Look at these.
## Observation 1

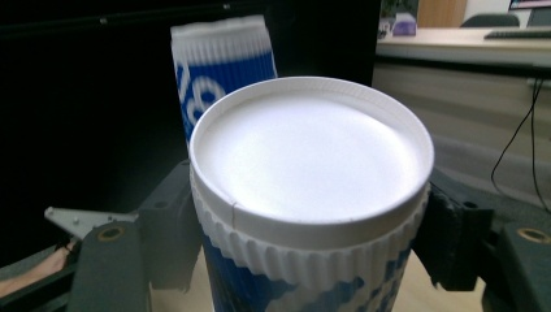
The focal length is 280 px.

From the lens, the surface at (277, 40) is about 1.30 metres away.
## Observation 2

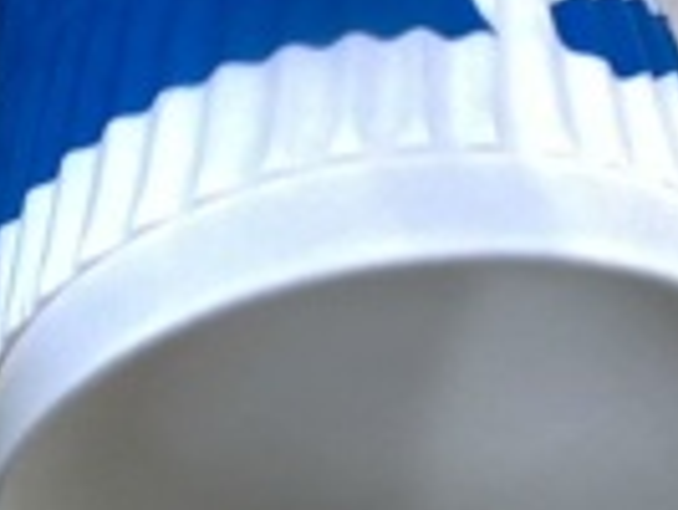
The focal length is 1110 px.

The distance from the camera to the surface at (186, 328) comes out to 0.06 metres.
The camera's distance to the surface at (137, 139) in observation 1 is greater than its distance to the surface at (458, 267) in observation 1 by 1.12 metres.
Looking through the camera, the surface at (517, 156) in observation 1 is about 1.35 metres away.
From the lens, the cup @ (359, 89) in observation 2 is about 0.06 metres away.
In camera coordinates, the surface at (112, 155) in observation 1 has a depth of 1.16 metres.
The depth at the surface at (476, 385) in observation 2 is 0.07 metres.
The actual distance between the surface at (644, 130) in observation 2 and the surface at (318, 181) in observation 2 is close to 0.02 metres.
